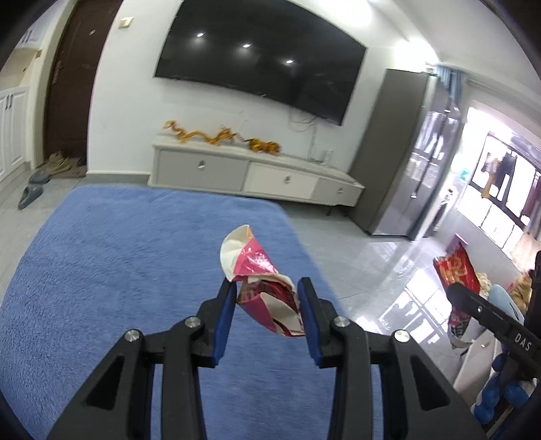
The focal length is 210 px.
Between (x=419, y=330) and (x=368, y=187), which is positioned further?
(x=368, y=187)

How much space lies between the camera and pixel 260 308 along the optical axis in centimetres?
11.1

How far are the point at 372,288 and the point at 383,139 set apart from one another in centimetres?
139.3

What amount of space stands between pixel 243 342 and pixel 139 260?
0.204 metres

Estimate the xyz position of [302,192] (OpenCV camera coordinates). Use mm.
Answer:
(283, -289, 1660)

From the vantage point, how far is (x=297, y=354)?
237 millimetres

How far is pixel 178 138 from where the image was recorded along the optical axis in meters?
1.201

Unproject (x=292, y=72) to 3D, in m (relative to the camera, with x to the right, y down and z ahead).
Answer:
(0.184, -1.160, 1.229)

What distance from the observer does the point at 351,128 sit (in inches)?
69.80

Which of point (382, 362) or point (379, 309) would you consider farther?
point (379, 309)

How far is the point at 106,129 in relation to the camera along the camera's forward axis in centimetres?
102.4

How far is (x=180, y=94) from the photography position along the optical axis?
1111 mm

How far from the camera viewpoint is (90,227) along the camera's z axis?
11.50 inches

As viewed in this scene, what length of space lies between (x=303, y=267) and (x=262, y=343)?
190mm

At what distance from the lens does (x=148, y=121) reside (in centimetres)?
113.5

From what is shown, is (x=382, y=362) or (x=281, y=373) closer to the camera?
(x=382, y=362)

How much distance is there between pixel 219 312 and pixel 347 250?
1.564 metres
